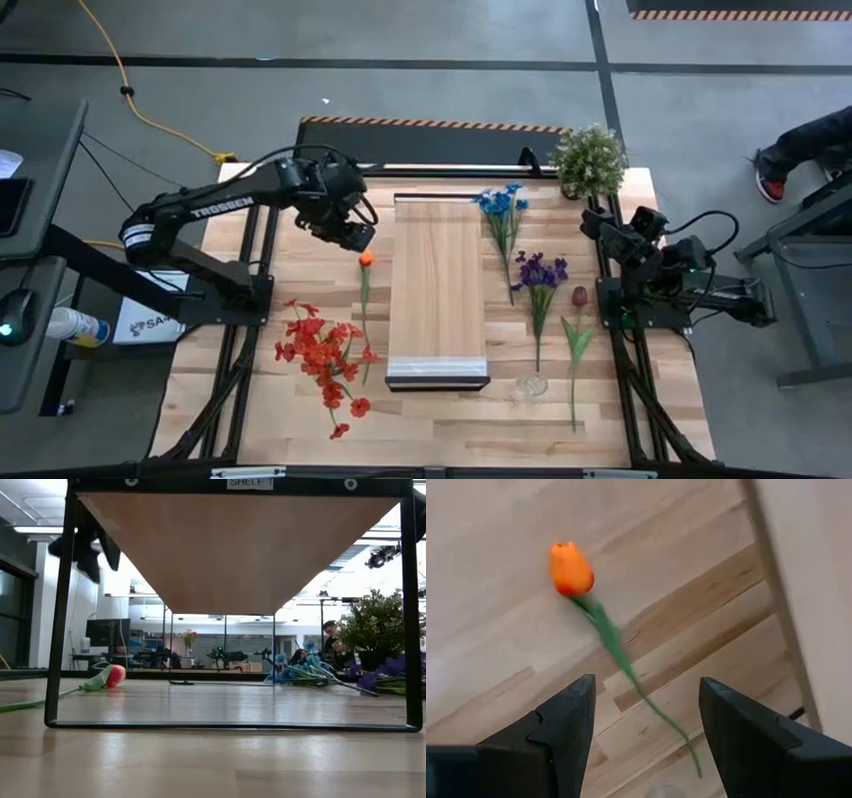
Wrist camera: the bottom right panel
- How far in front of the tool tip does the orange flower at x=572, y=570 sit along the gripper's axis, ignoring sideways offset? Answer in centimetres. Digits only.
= 13.4
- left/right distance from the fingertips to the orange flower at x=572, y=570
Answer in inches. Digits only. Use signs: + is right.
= -2.1
